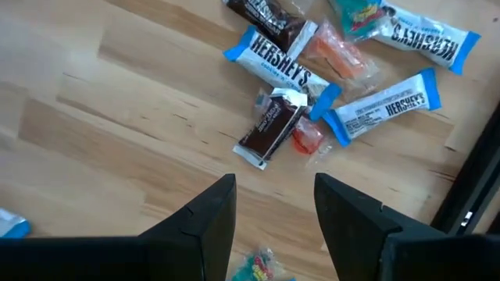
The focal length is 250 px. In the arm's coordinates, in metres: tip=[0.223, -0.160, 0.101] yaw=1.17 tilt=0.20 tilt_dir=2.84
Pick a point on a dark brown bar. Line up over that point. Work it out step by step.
Dark brown bar: pixel (272, 128)
Going straight down, the gripper lands at: (270, 144)
Offset right in the image ≈ 0.001 m
Offset up in the image ≈ 0.013 m
Image right, in the arm's axes = (cos(yaw), sin(yaw)) = (cos(1.17), sin(1.17)) = (0.390, 0.921)
Image up, in the arm's axes = (-sin(yaw), cos(yaw)) = (-0.921, 0.390)
Move = offset right · image right + offset up · image up = 0.001 · (0.390, 0.921) + 0.013 · (-0.921, 0.390) = (-0.012, 0.006) m
New position = tip + move = (0.223, -0.160) + (-0.012, 0.006) = (0.211, -0.154) m
Length of the move = √((-0.012)² + 0.006²) = 0.013 m
Lined up before moving (within 0.02 m)? 0.013 < 0.02, so yes
